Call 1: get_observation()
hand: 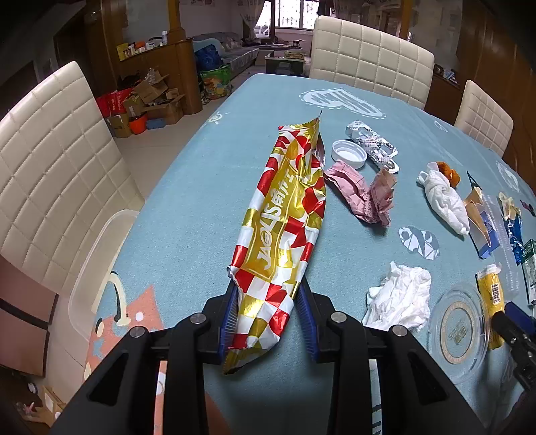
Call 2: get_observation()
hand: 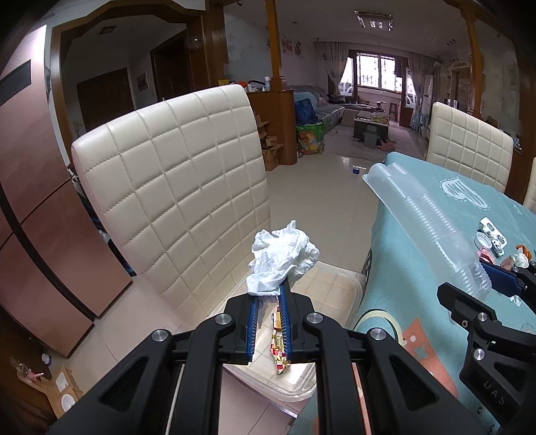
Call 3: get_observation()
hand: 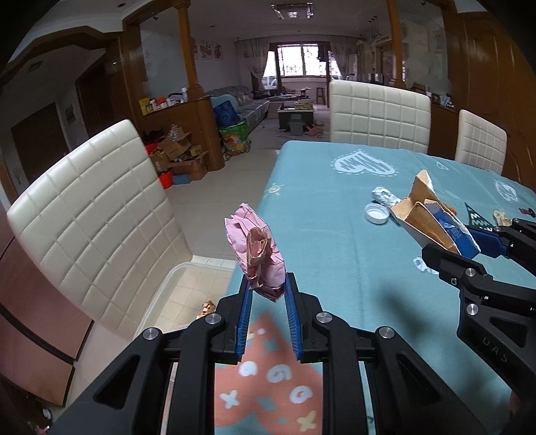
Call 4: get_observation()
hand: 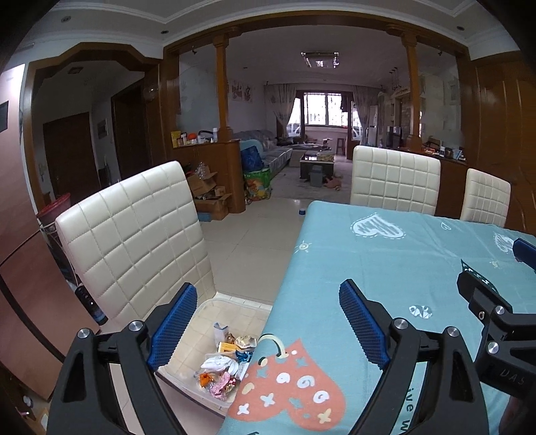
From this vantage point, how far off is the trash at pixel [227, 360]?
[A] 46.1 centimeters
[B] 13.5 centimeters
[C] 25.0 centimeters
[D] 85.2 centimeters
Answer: A
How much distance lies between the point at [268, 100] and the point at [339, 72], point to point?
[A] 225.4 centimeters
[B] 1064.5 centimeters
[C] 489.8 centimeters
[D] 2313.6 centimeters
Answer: A
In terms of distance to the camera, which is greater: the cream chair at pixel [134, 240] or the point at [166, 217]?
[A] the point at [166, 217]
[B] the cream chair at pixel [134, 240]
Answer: A
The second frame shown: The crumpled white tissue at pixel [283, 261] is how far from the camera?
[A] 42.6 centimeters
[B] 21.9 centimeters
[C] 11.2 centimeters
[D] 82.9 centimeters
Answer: C
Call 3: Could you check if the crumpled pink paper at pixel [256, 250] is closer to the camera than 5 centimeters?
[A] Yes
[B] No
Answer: B
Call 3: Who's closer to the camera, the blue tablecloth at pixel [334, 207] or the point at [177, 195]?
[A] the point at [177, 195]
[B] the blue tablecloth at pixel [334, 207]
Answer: B
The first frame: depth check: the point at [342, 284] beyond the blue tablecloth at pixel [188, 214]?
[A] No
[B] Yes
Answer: A
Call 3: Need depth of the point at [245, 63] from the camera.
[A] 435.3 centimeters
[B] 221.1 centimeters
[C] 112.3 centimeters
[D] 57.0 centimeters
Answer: A
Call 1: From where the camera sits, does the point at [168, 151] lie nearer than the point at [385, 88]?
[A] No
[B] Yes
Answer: A
